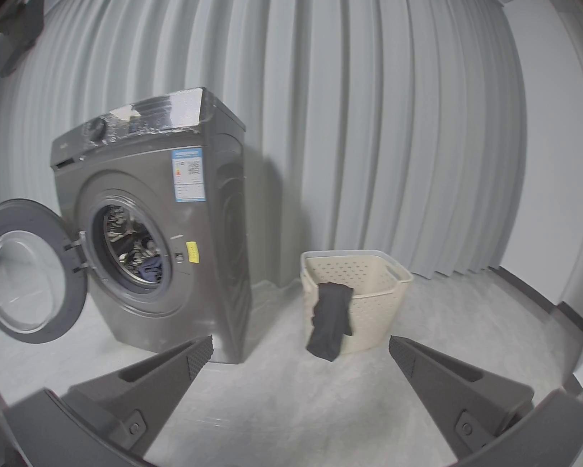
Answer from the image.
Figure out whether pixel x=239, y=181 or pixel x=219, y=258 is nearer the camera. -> pixel x=219, y=258
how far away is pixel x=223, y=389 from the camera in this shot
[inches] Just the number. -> 19.3
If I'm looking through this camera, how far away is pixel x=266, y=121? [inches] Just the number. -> 32.6
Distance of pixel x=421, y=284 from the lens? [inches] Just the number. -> 43.6
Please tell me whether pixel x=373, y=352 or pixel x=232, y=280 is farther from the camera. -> pixel x=373, y=352
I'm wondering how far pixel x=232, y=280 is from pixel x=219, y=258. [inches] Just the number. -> 5.2
